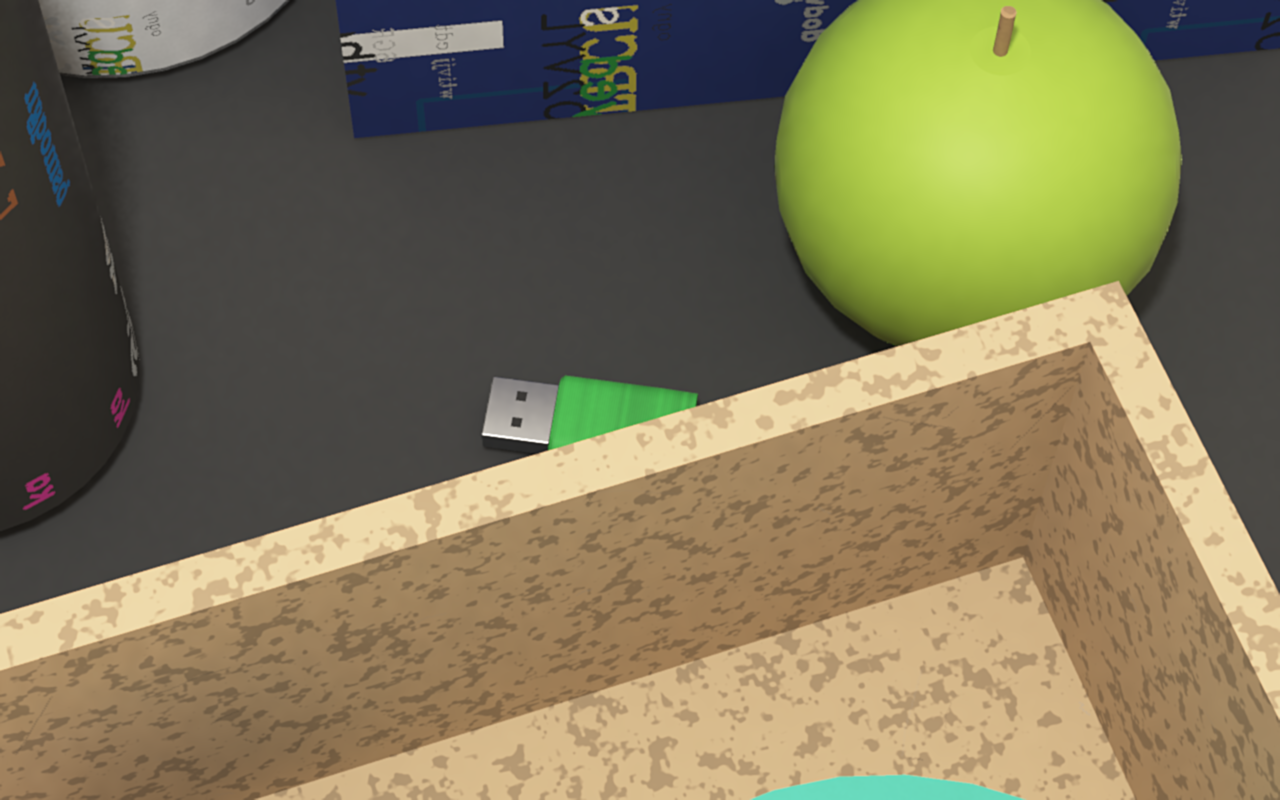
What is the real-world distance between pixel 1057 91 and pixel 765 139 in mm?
83

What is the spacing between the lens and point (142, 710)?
39.5 centimetres

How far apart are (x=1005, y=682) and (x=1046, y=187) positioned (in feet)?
0.272

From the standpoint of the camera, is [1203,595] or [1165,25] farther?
[1165,25]

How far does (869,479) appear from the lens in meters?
0.413

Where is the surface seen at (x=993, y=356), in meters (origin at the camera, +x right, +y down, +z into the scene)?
(0.052, -0.006, 0.397)

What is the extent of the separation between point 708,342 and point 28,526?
0.124 metres

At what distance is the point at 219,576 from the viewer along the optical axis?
14.85 inches

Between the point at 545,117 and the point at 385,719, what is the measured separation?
0.435 ft

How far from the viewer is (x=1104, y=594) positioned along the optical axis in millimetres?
425

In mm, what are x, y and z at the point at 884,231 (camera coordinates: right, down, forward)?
(40, -28, 440)

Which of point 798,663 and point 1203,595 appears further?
point 798,663

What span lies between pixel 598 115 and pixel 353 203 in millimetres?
50

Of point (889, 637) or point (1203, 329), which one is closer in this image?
point (889, 637)

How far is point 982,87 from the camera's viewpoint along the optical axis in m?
0.435

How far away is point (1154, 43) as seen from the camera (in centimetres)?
51.1

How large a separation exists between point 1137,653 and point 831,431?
0.065 meters

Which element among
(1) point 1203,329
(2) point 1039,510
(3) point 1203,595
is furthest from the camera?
(1) point 1203,329

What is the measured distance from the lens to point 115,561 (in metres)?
0.461

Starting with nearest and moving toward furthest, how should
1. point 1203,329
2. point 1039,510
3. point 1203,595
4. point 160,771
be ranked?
1. point 1203,595
2. point 160,771
3. point 1039,510
4. point 1203,329

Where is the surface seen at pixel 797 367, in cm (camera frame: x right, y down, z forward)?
(2.8, -0.6, 48.2)

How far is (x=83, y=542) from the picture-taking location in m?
0.463

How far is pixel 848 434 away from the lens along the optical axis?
0.397m
